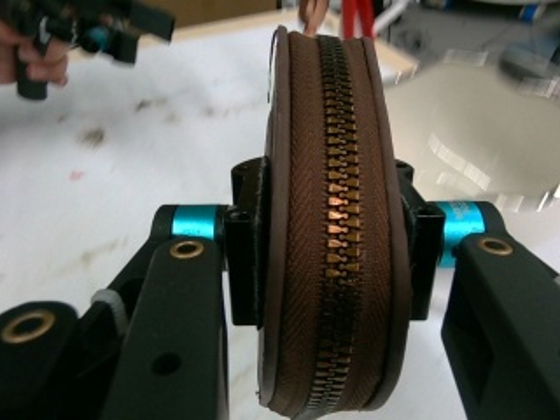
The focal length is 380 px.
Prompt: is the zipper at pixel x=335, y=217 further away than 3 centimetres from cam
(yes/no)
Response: Yes.

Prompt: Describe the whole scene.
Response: A black gripper with bright blue parts holds a brown item with a metal zipper running along its edge. Below it is a white surface with some dark stains. At the upper left, a hand is holding a black device, and the background is blurry.

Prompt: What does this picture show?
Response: It shows a close view of a brown zippered case or pouch gripped by black jaws above a stained white surface, with a hand holding a black device in the background.

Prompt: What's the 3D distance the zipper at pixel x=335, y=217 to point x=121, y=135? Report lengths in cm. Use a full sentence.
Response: The vector from the zipper at pixel x=335, y=217 to point x=121, y=135 has a length of 33.3 centimetres.

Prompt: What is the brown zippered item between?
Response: It is held between the two black jaws of the gripper.

